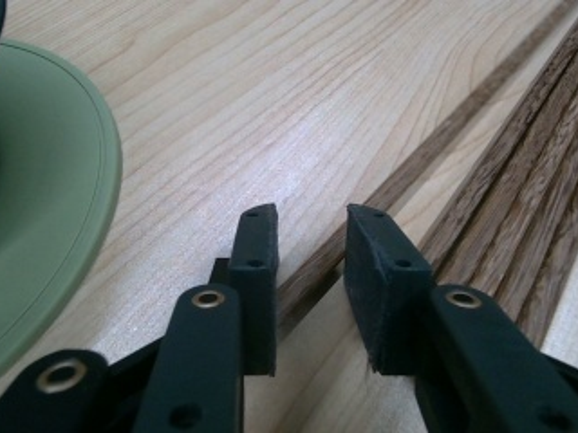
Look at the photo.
Q1. Point to a single stick, then give the depth in centimetres.
A1. (434, 152), 13.6 centimeters

